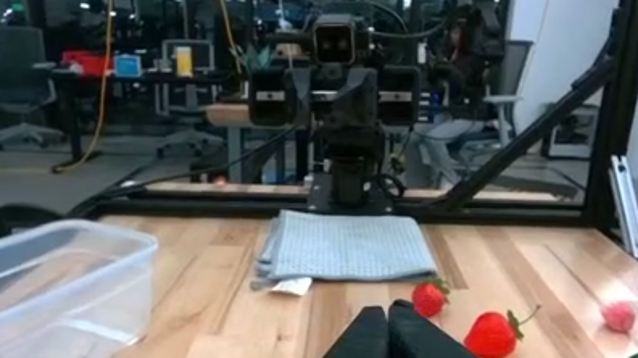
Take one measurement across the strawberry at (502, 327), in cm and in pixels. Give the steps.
Real size ≈ 3.8 cm
Endpoints: (480, 314), (520, 338)
Size in pixels = √((520 - 480)² + (338 - 314)²) = 47 px
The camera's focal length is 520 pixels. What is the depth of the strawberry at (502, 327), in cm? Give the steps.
Distance = focal length · real size / size in pixels = 520 · 3.8 / 47 = 42.0 cm
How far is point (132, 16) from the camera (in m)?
4.332
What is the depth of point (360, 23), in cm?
56.7
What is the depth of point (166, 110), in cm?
454.5
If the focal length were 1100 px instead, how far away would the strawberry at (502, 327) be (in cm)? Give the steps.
Distance = focal length · real size / size in pixels = 1100 · 3.8 / 47 = 88.9 cm
